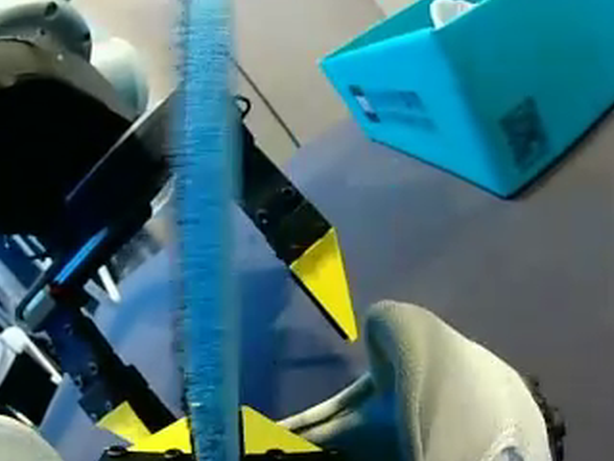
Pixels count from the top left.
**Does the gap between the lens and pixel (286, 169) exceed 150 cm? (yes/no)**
No.

